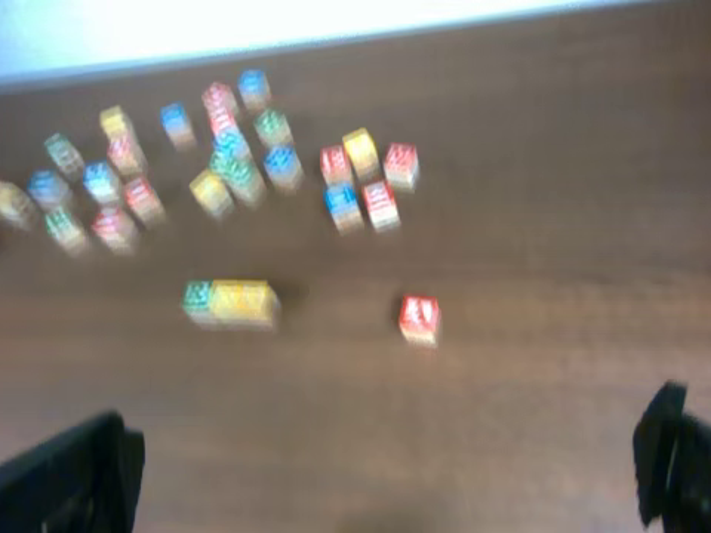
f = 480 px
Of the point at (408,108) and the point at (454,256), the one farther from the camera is the point at (408,108).
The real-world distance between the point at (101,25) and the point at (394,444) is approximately 29.2 in.
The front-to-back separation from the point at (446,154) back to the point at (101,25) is 6.7 in.
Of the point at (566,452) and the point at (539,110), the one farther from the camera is the point at (539,110).
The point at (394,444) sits 16.3 in from the camera.
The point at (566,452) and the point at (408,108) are 17.0 in apart.
